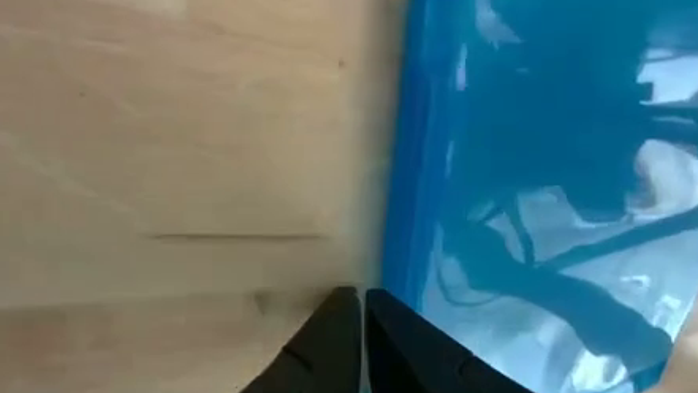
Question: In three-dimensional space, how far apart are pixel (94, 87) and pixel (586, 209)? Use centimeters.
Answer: 13.3 centimetres

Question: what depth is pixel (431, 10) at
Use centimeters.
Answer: 9.1 centimetres

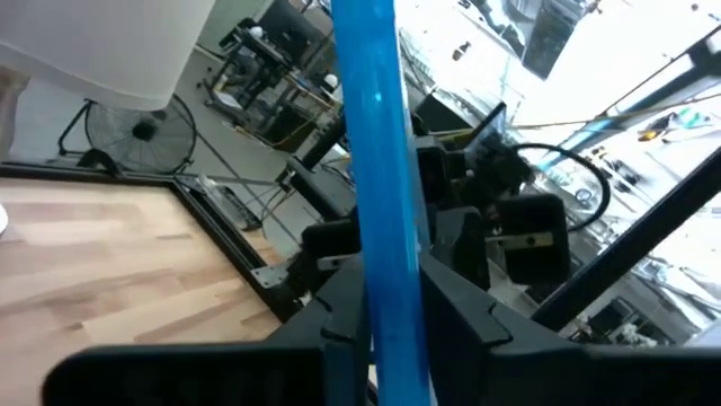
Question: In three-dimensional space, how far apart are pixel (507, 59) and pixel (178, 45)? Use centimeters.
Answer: 386.1 centimetres

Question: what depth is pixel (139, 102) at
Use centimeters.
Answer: 35.2 centimetres

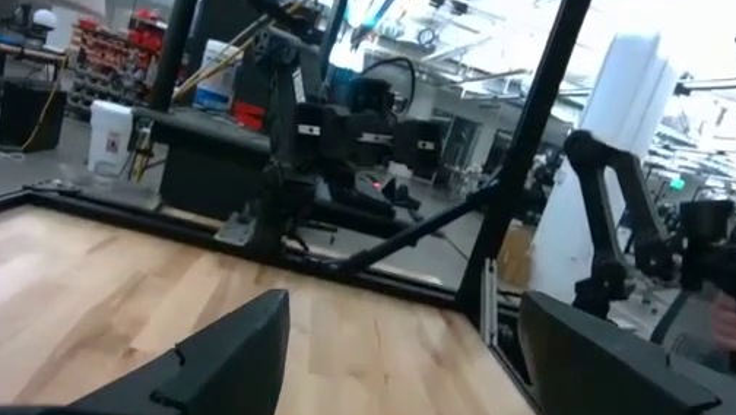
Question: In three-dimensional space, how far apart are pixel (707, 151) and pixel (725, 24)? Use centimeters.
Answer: 94.6 centimetres

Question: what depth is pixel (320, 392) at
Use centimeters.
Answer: 41.4 centimetres

